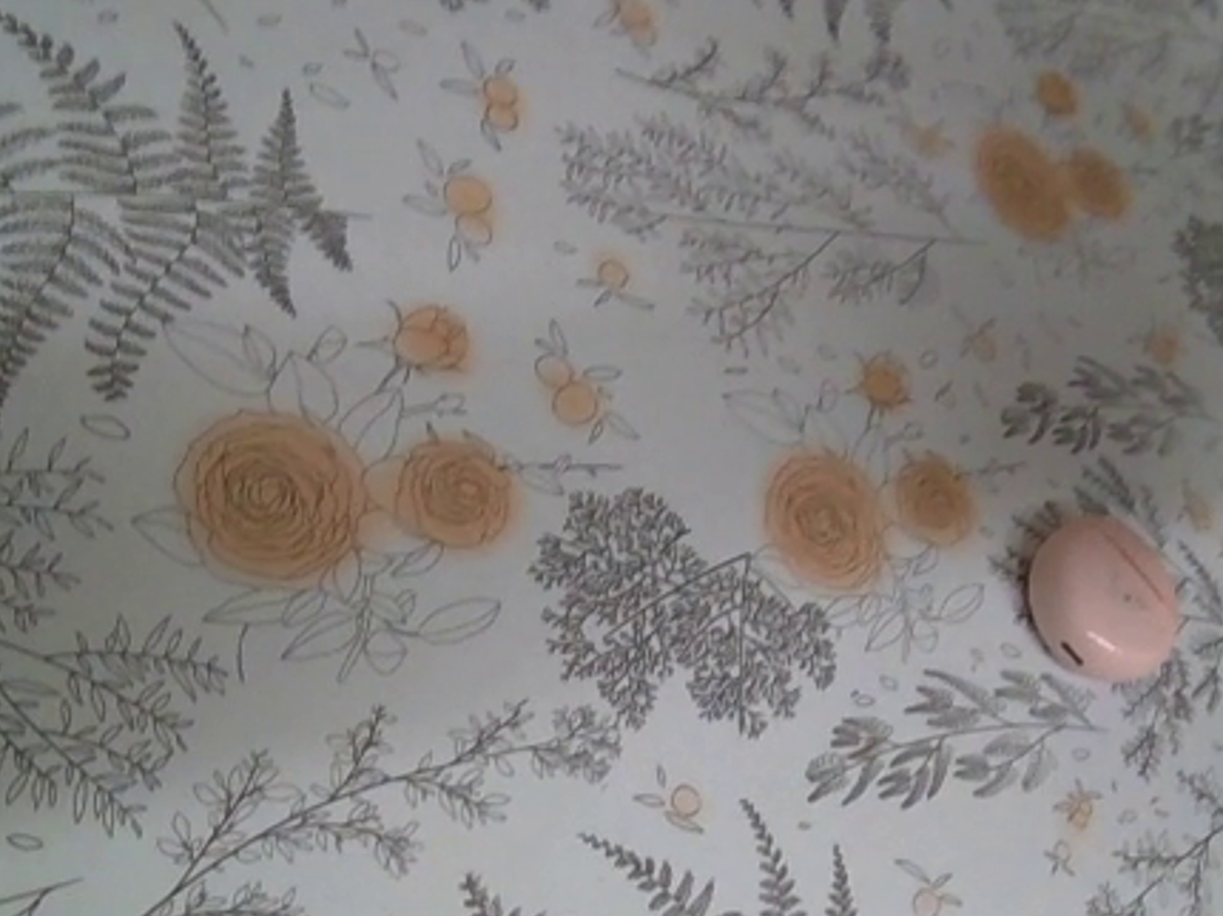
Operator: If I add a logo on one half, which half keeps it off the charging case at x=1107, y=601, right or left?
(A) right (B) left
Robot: B
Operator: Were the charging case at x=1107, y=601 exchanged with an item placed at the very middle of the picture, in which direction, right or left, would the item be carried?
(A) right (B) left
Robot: A
